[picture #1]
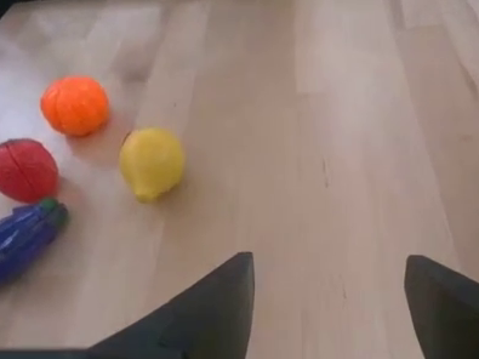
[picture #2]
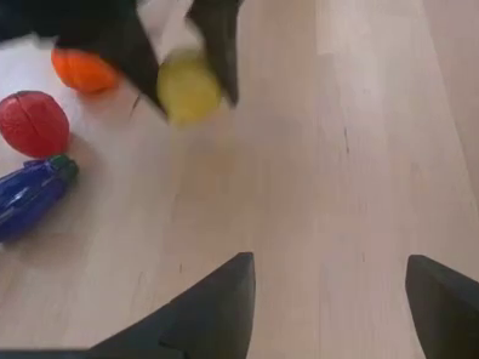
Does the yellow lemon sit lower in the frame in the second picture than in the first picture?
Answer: no
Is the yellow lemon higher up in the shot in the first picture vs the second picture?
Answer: no
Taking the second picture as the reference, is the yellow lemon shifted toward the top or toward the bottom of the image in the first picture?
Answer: toward the bottom
